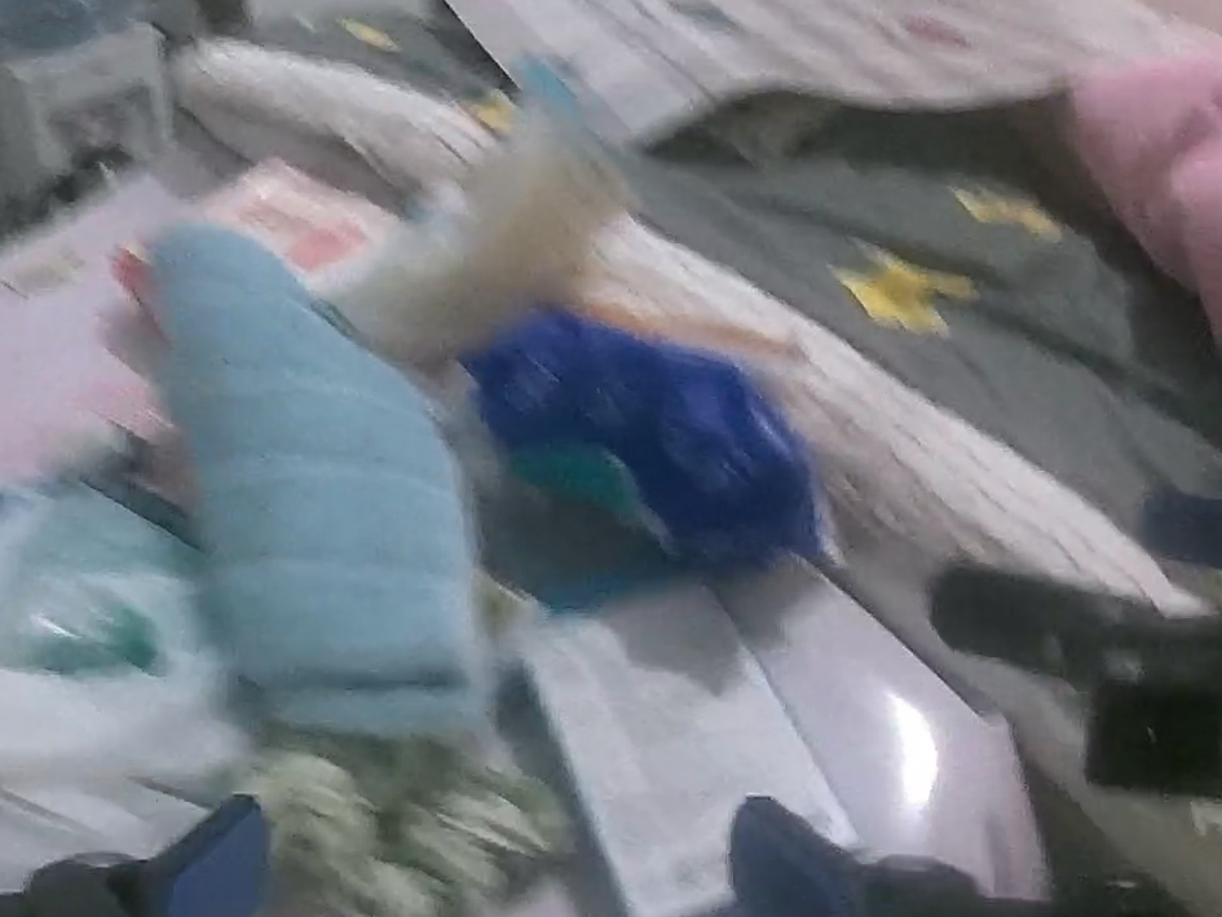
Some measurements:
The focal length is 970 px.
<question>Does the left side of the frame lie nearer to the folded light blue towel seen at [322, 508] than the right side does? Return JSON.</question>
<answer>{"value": "yes"}</answer>
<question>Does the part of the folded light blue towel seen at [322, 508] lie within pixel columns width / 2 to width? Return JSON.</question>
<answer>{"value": "no"}</answer>
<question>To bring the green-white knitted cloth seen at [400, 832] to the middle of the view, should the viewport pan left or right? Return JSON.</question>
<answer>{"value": "left"}</answer>
